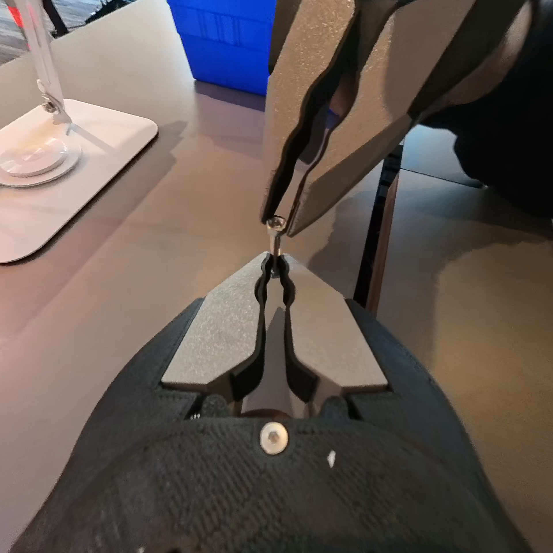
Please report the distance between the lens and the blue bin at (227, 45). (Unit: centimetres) 29.5 cm
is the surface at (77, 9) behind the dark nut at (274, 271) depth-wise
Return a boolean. True
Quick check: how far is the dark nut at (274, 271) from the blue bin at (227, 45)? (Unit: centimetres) 33.8 cm
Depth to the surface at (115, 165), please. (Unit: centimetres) 25.3 cm
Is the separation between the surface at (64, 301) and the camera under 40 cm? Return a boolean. True
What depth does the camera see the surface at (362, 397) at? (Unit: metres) 0.061 m
